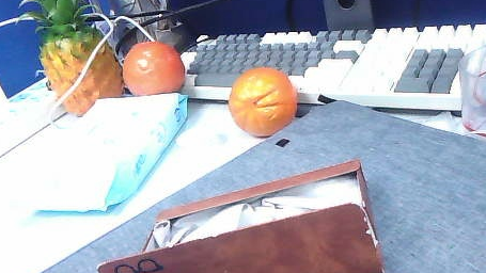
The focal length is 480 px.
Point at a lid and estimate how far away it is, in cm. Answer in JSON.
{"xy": [246, 266], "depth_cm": 28.2}
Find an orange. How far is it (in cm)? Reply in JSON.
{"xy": [263, 99], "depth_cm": 51.8}
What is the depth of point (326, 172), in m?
0.350
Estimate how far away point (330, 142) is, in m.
0.447
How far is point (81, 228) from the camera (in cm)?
47.3
